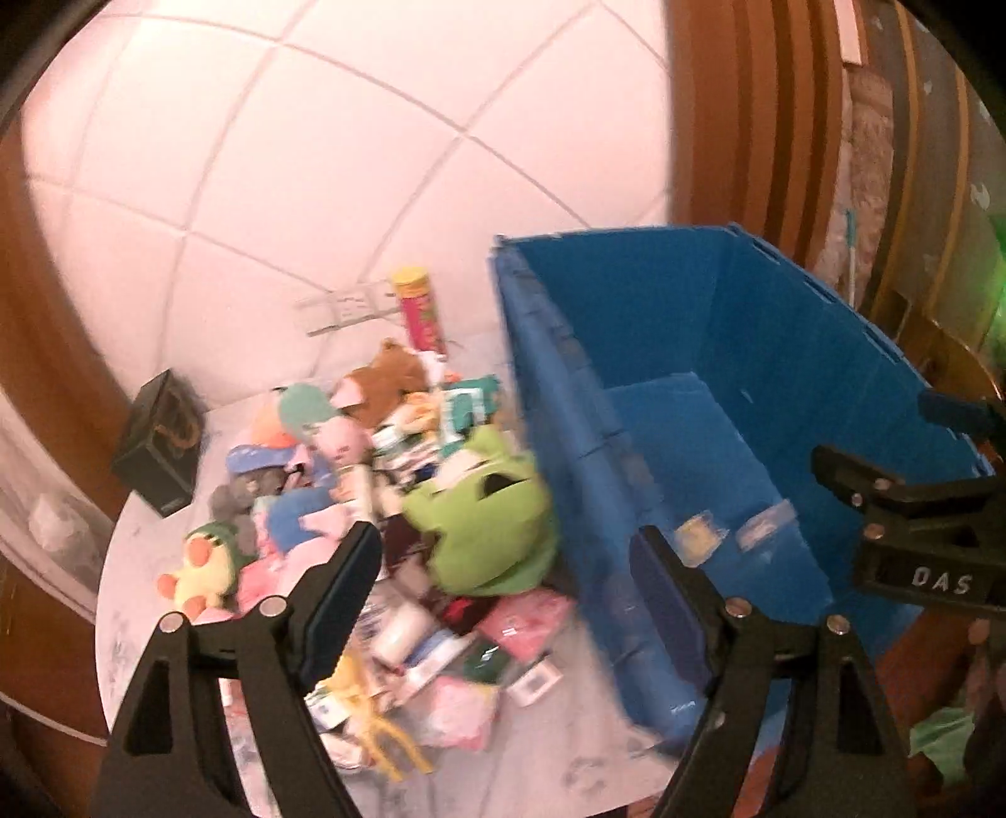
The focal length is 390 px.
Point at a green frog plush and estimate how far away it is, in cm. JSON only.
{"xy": [487, 501], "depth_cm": 34.5}
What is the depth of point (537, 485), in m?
0.356
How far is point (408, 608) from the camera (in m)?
0.412
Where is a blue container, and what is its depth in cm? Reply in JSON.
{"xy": [683, 367], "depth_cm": 68.2}
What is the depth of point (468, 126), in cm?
55.2
